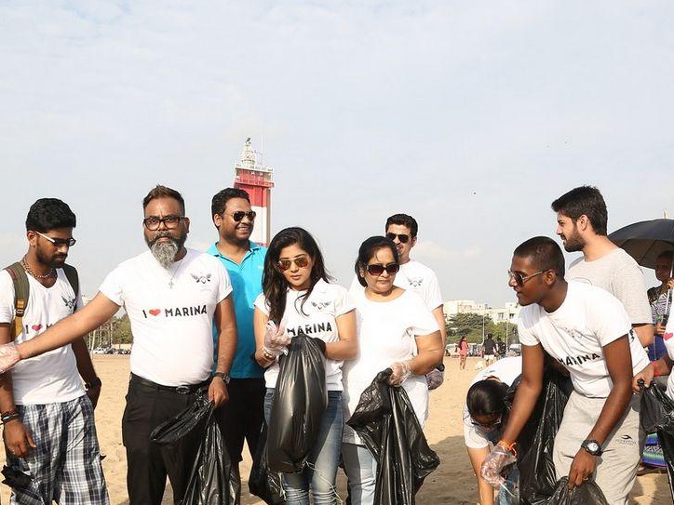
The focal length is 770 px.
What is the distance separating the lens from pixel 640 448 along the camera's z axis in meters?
3.30

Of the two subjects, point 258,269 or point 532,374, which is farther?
point 258,269

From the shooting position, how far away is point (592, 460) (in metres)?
3.09

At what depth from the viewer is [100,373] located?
1101 inches

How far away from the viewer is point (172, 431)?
378 centimetres

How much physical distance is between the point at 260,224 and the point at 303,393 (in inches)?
1812

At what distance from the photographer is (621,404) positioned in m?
3.07

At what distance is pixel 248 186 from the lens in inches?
2038

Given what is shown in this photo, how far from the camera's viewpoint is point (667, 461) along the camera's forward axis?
125 inches

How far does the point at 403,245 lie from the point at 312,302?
1.44 metres

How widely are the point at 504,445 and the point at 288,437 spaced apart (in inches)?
41.6

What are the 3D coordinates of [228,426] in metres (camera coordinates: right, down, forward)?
(-0.64, 1.03, 4.44)

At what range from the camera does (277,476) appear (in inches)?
165

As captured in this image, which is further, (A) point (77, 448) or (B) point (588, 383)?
(A) point (77, 448)

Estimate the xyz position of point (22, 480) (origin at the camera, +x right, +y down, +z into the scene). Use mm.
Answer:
(-1602, 1168, 3857)

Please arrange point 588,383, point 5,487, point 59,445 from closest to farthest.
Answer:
1. point 588,383
2. point 59,445
3. point 5,487

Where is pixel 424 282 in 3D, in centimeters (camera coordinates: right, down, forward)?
(59, 21, 512)

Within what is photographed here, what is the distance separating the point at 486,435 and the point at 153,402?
1.98 meters

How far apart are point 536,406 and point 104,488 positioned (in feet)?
7.66

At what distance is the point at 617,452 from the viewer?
3.21 meters

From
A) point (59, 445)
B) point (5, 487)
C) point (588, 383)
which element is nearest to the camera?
point (588, 383)

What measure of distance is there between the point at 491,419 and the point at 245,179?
158ft

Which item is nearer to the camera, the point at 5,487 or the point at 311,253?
the point at 311,253
